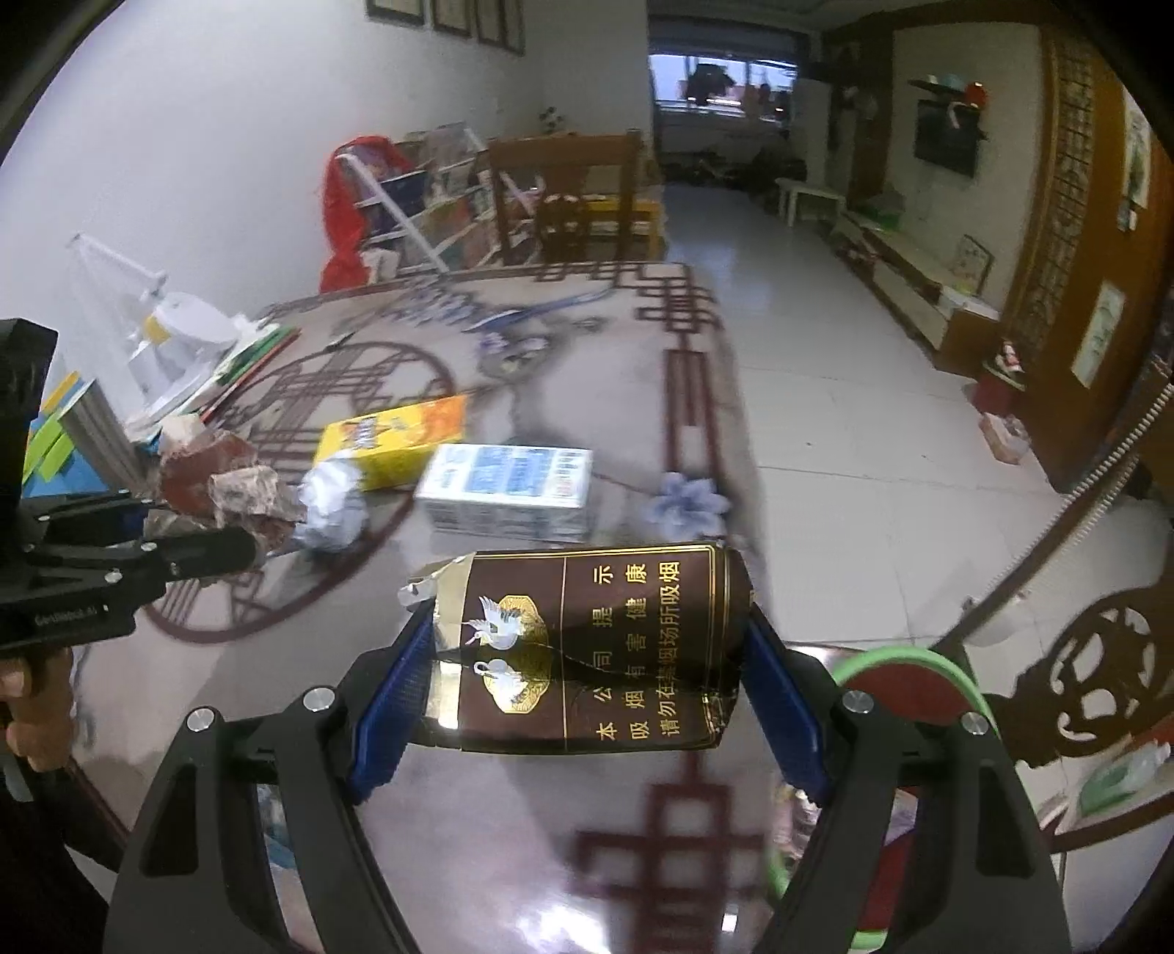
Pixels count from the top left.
ok so the flattened brown carton and the white paper ball, which one is further away from the camera in this shot
Format: JSON
=> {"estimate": "white paper ball"}
Does the white-and-blue box at (514, 485) surpass 5 cm in width? Format: JSON
=> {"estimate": true}
What is the Euclidean distance between the yellow box at (397, 441) and the white paper ball at (334, 507) in cm? Format: JSON
=> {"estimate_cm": 7.9}
From where this photo was taken, how far away is the green-rimmed red bin in cm? Format: JSON
=> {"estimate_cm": 29.4}
